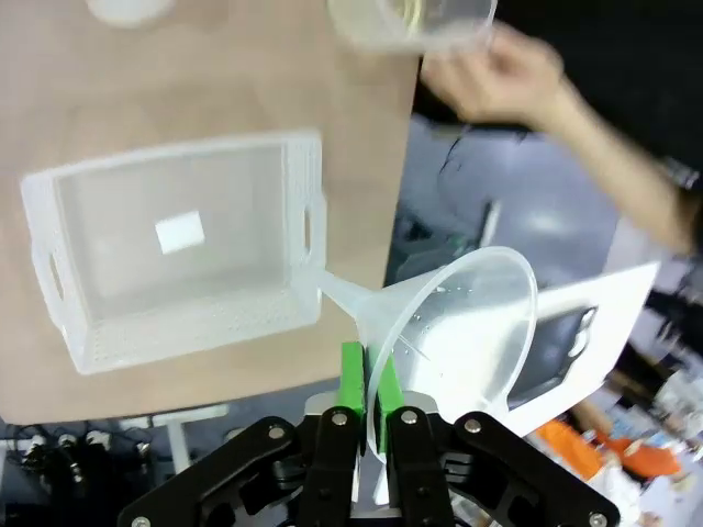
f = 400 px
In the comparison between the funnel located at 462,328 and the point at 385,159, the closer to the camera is the funnel located at 462,328.
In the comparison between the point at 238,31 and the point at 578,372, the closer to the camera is the point at 238,31.
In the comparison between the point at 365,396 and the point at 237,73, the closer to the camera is the point at 365,396.
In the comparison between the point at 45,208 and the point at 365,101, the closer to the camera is the point at 45,208.
